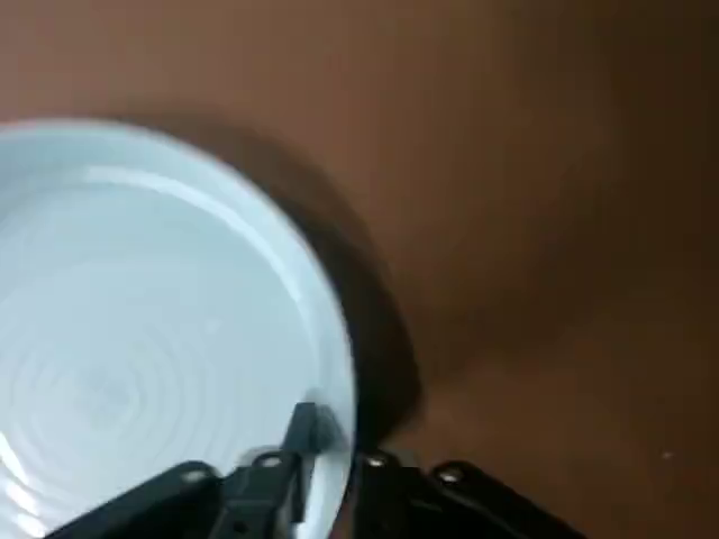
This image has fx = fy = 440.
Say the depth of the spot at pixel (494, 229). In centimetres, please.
Around 15.8 cm.
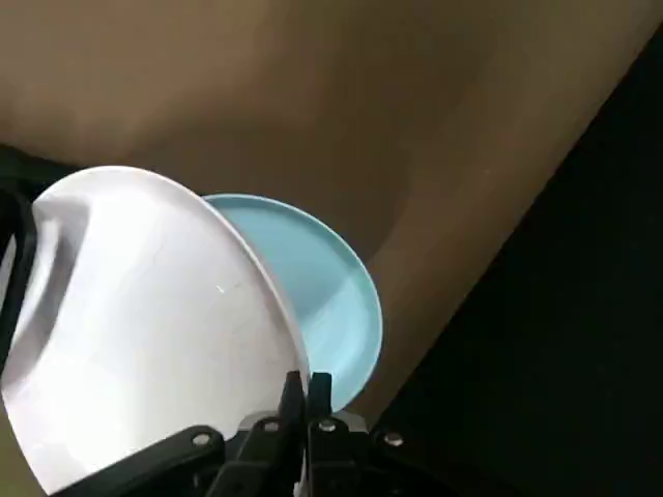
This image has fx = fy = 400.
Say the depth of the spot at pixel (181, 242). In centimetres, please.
Around 16.7 cm.
